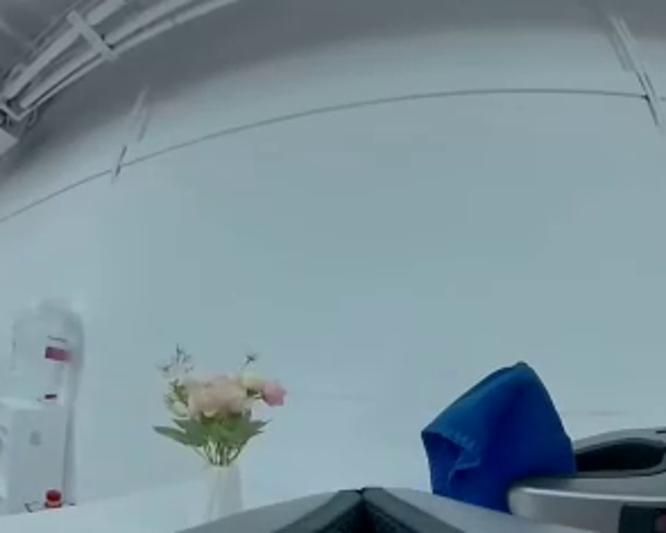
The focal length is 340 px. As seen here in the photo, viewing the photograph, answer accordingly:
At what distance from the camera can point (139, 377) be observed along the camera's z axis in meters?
1.281

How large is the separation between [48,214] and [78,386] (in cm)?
148.8

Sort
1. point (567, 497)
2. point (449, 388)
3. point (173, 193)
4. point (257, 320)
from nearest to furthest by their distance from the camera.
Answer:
point (567, 497) < point (449, 388) < point (257, 320) < point (173, 193)

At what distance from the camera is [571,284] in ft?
2.697

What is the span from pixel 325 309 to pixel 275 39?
5.448 feet

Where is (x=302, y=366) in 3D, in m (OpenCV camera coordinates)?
(-0.097, 0.307, 1.022)

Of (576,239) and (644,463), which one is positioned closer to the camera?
(644,463)

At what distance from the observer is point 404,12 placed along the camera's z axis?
61.59 inches

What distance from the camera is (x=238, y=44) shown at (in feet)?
6.418

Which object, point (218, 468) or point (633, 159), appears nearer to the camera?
point (218, 468)

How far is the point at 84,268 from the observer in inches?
67.75

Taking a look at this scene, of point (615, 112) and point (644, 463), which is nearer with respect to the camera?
point (644, 463)

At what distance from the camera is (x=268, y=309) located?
3.780 ft

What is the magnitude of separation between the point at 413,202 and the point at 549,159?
46.9cm

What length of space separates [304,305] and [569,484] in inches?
39.55

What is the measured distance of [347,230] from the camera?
3.794ft

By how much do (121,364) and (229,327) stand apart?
2.083 feet

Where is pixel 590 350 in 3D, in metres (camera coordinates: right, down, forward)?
(0.673, 0.199, 0.738)

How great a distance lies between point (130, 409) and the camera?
1.241 meters

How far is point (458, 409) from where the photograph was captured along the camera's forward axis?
0.541 feet

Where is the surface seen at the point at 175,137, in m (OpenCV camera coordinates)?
(-0.865, -0.731, 1.805)

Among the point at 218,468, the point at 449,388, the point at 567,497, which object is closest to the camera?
the point at 567,497

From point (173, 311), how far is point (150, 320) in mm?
141
